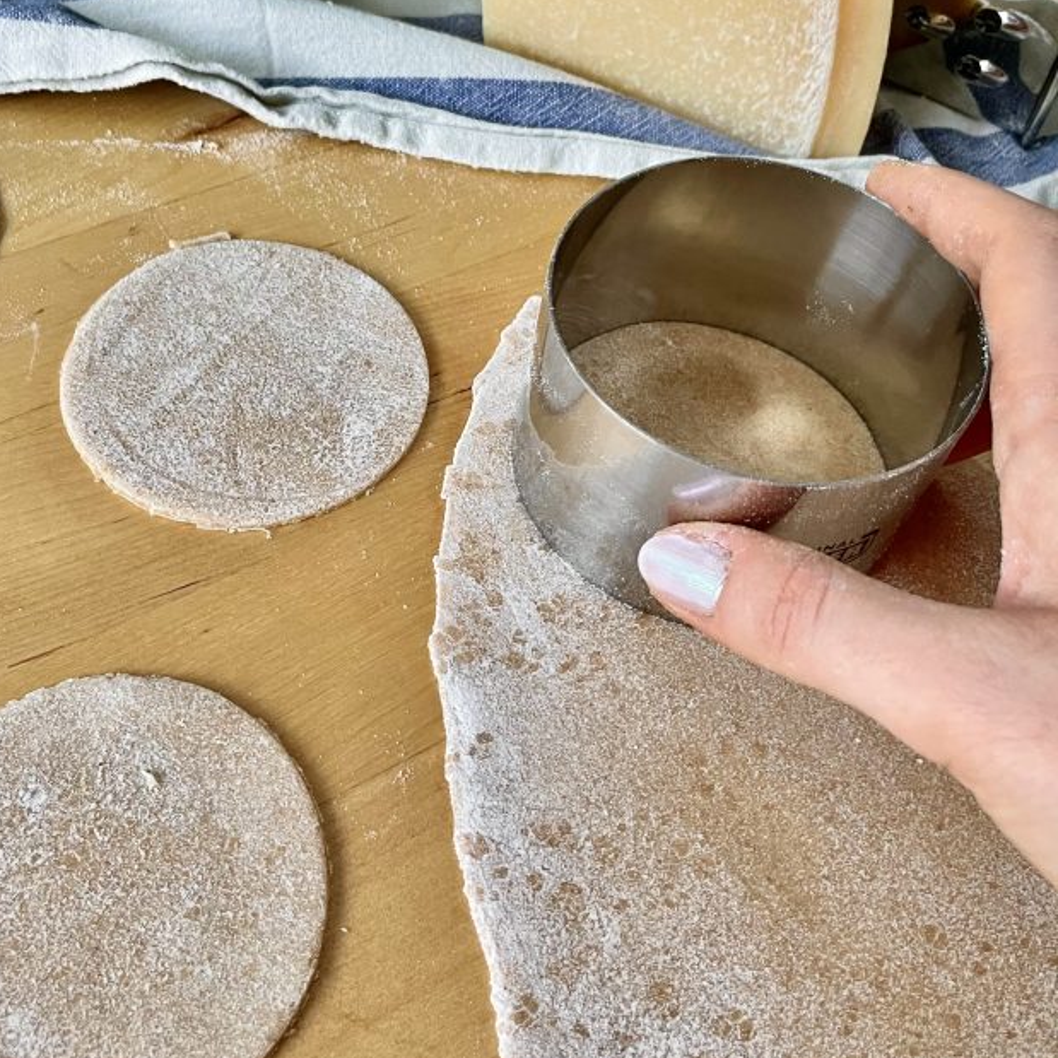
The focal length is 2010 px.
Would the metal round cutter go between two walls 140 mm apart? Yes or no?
Yes.
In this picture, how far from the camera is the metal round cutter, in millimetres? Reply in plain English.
Approximately 369 mm.
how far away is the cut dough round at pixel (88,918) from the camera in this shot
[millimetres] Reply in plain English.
The depth is 306 mm.
